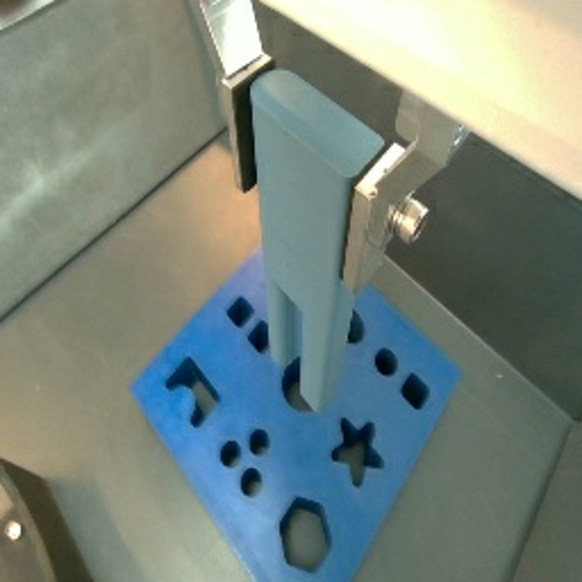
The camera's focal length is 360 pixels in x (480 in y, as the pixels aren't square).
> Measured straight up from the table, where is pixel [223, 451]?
Its height is 4.1 cm.
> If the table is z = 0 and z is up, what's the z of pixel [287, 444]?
It's 4.9 cm up.
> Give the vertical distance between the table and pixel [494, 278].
Its height is 5.9 cm.
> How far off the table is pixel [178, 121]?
Its height is 3.8 cm.
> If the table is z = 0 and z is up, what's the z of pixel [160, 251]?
It's 0.0 cm up.
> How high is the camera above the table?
It's 37.6 cm up.
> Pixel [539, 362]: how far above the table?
Its height is 2.3 cm.
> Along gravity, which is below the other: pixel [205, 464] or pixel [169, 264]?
It's pixel [169, 264].
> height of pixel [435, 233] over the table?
Its height is 5.9 cm.
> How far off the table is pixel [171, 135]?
It's 3.1 cm up.
